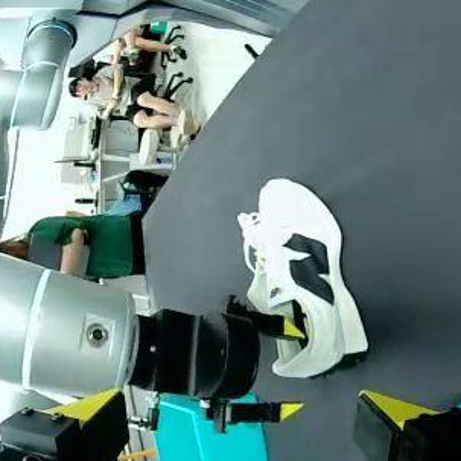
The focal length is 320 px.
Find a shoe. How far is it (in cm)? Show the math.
Pixel: (291, 238)
Opposite edges: (248, 288), (340, 266)
Size in pixels = sqrt((340 - 248)^2 + (288 - 266)^2) = 95 px
Physical size: about 12.9 cm
Distance from the camera = focal length * physical size / size in pixels = 320 * 12.9 / 95 = 43.5 cm
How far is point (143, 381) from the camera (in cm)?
24.0
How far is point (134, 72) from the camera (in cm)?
270.9
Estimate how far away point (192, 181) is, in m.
0.832
